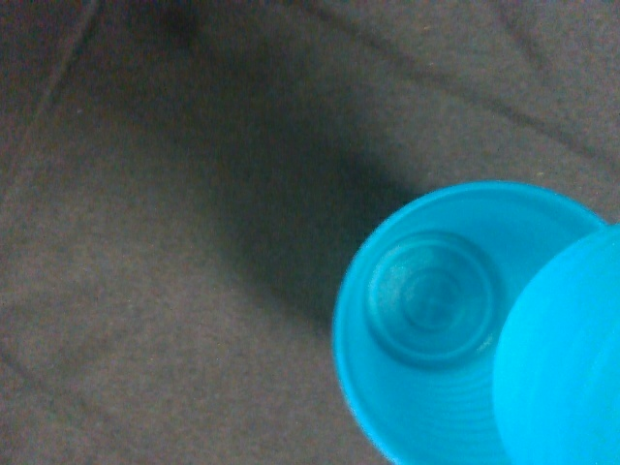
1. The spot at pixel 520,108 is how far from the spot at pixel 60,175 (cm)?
17.7
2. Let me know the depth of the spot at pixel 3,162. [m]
0.229
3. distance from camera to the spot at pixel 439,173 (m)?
0.224
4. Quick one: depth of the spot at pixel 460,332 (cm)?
22.2
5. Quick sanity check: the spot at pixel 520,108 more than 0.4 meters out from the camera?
No.
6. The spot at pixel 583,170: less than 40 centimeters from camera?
Yes.
